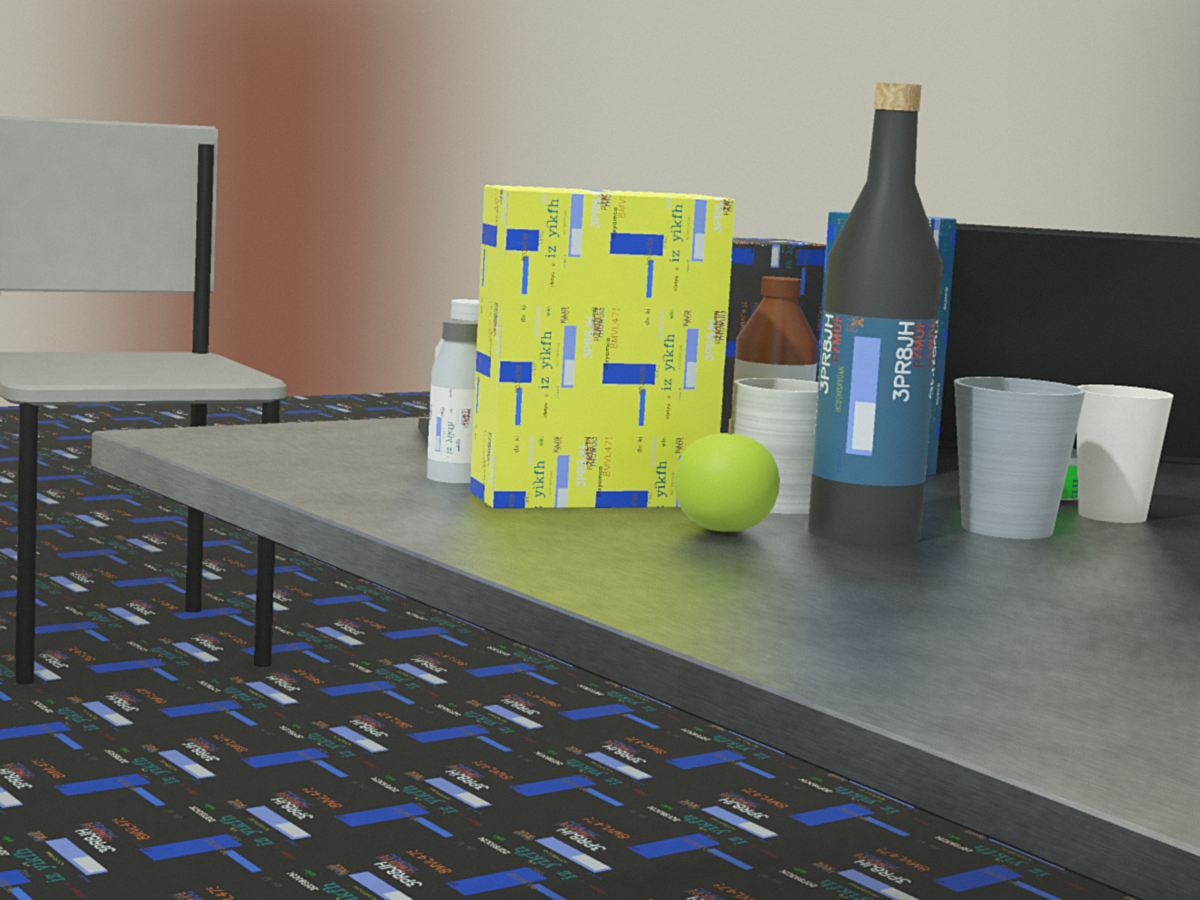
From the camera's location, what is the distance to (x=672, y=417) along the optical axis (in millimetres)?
1478

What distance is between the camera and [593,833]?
2.699 meters

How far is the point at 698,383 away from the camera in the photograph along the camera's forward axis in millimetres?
1480

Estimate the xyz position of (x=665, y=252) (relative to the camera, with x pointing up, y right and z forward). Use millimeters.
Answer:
(136, 45, 1456)

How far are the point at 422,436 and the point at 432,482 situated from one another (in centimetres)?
21.7

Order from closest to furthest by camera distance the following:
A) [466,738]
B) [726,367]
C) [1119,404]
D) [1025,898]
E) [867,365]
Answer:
[867,365], [1119,404], [726,367], [1025,898], [466,738]

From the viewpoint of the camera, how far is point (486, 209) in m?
1.465

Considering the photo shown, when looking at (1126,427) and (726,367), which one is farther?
(726,367)

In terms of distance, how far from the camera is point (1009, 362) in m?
1.785

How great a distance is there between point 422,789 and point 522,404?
148.7 cm

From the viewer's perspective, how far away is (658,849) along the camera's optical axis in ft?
8.707

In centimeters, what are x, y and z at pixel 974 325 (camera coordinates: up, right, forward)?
(10.4, 31.3, 176.4)

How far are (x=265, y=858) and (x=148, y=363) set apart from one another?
1190 mm

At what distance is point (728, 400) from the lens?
5.612ft

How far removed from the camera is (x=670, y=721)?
126.93 inches

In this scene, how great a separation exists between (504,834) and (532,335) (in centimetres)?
136.5

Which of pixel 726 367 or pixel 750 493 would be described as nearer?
pixel 750 493
